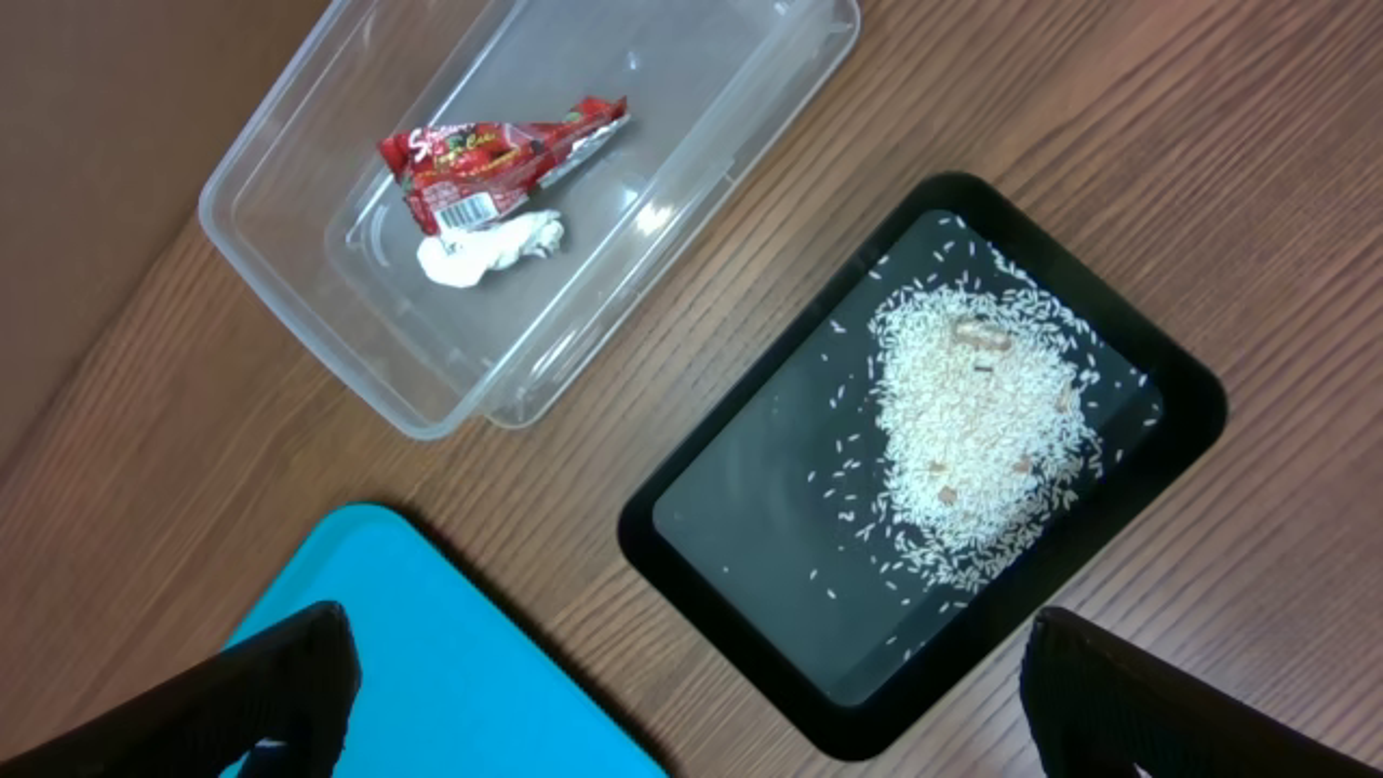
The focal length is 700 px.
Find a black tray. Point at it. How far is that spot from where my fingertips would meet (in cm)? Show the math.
Where the fingertips would meet: at (683, 643), depth ~ 9.5 cm
Black tray: at (722, 560), depth ~ 41.8 cm
Ahead = object depth - fingertip depth = 41.8 - 9.5 = 32.3 cm
Right of the fingertips ~ 2.3 cm
Down from the fingertips ~ 6.9 cm
Straight-line distance = sqrt(ahead**2 + right**2 + down**2) = sqrt(32.3**2 + 2.3**2 + 6.9**2) = 33.1 cm
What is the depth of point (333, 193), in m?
0.428
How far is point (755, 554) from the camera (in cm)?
41.4
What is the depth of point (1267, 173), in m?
0.357
